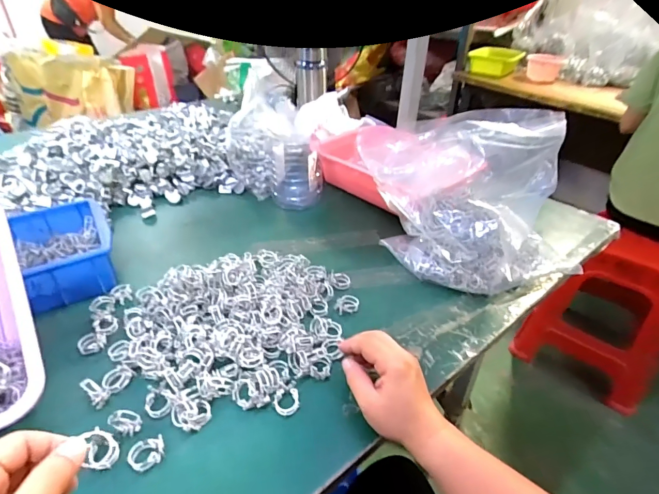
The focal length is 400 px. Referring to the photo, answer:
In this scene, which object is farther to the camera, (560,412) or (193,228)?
(560,412)

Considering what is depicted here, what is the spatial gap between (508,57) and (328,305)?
4.901 feet

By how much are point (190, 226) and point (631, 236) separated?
3.657ft

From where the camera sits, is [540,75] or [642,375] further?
[540,75]

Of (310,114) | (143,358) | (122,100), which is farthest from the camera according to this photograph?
(122,100)

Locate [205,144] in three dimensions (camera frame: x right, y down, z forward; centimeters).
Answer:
(-26.6, -22.0, 85.0)

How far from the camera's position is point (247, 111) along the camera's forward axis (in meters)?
0.763

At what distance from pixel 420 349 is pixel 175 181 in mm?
587

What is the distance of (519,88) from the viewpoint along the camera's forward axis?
4.752ft

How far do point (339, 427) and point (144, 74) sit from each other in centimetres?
275.7

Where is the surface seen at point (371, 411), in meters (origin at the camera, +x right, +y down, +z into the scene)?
(0.039, 0.152, 0.367)

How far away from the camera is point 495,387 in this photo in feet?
3.982

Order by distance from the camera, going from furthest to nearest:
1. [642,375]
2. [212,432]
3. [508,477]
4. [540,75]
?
[540,75], [642,375], [212,432], [508,477]

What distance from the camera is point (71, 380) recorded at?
0.432 m

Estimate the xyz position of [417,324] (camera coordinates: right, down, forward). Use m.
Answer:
(0.112, 0.099, 0.502)

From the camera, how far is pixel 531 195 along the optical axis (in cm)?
54.8

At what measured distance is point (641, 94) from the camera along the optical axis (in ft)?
3.326

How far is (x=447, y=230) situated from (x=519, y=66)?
1.325m

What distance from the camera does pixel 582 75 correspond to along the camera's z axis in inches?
55.90

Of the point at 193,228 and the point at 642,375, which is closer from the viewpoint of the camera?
the point at 193,228

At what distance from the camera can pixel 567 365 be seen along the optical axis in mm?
1183

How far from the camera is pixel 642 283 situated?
1012 mm

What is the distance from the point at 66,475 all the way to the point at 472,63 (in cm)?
179.3
